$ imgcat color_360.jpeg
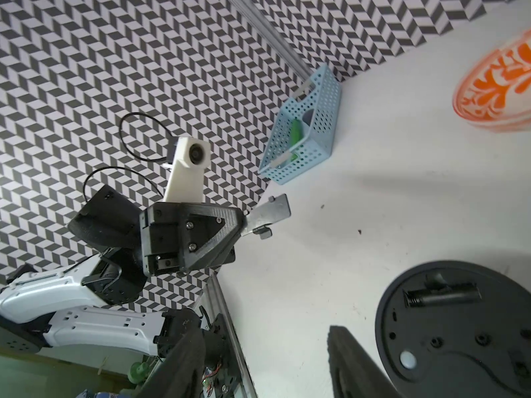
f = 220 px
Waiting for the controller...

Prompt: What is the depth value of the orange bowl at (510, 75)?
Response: Approximately 23.4 cm.

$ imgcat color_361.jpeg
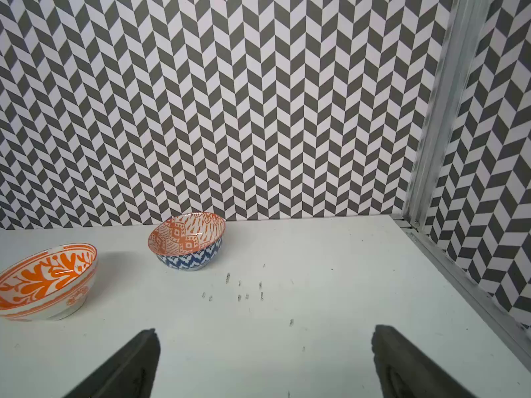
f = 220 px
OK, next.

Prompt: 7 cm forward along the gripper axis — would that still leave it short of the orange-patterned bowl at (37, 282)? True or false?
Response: true

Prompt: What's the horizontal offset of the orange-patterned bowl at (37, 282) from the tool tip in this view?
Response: Looks like 30.2 cm left.

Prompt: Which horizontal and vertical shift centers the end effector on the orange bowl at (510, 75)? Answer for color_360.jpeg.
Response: Shift it 26.7 cm right and 10.1 cm up.

